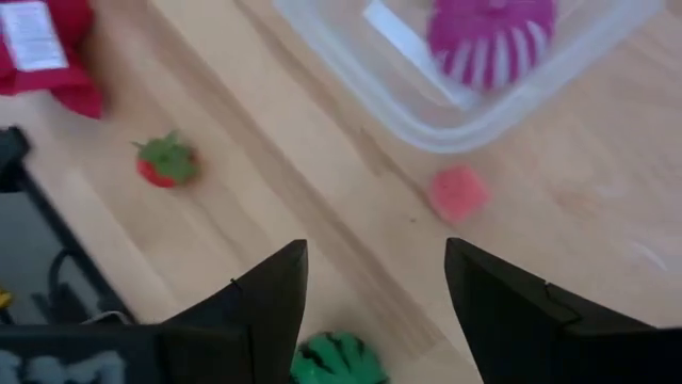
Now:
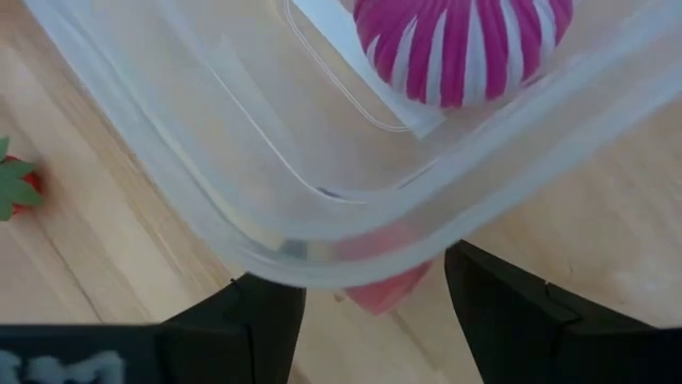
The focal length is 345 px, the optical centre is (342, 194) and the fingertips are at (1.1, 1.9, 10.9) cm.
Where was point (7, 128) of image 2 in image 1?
[170, 125]
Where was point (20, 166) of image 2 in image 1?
[183, 151]
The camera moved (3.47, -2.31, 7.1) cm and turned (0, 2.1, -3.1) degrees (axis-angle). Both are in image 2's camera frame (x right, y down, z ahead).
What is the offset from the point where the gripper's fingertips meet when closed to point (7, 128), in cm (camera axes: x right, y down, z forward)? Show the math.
Same point in image 1: (170, 125)
Lens distortion: small
With the camera's turn undone = (170, 125) rotated by (0, -2.1, 3.1) degrees = (158, 114)
Shift in x = 158 - 7 = 151 px
Pixels from centre = 158 - 342 = -184 px
Depth = (focal length * move right - pixels from centre * move ahead) / shift = (345 * 3.47 - (-184) * 7.1) / 151 = (1197.15 - (-1306.4)) / 151 = 2503.55 / 151 = 16.6 cm
Right of the camera ~ -16.3 cm
Down from the camera ~ -3.2 cm
Offset = (right, down, depth) - fingertips = (-16.3, -3.2, 16.6) - (1.1, 1.9, 10.9) = (-17.4, -5.1, 5.7) cm
Would the fingertips close on that exact spot? no
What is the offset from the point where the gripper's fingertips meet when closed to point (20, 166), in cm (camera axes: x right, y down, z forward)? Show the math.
Same point in image 1: (183, 151)
Lens distortion: small
With the camera's turn undone = (183, 151) rotated by (0, -2.1, 3.1) degrees = (170, 141)
Shift in x = 170 - 20 = 150 px
Pixels from centre = 170 - 342 = -172 px
Depth = (focal length * move right - pixels from centre * move ahead) / shift = (345 * 3.47 - (-172) * 7.1) / 150 = (1197.15 - (-1221.2)) / 150 = 2418.35 / 150 = 16.1 cm
Right of the camera ~ -15.2 cm
Down from the camera ~ -1.3 cm
Offset = (right, down, depth) - fingertips = (-15.2, -1.3, 16.1) - (1.1, 1.9, 10.9) = (-16.3, -3.2, 5.2) cm
Would the fingertips close on that exact spot? no
